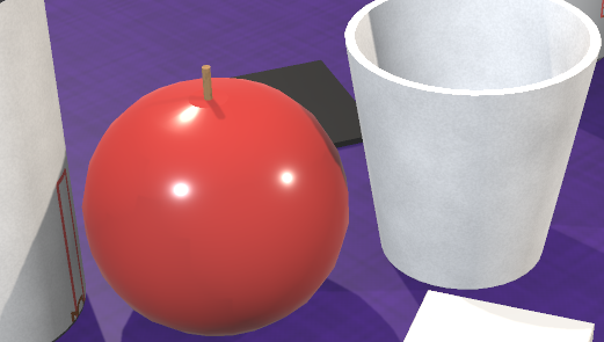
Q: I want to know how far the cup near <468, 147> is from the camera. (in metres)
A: 0.383 m
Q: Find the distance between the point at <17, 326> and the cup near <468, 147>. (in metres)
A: 0.143 m
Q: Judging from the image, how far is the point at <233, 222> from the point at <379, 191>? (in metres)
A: 0.073 m
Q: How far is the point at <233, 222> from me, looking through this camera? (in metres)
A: 0.360 m
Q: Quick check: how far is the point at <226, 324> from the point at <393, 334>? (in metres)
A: 0.056 m
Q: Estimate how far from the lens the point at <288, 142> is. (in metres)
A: 0.372 m
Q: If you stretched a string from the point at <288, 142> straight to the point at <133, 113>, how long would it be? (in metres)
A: 0.048 m
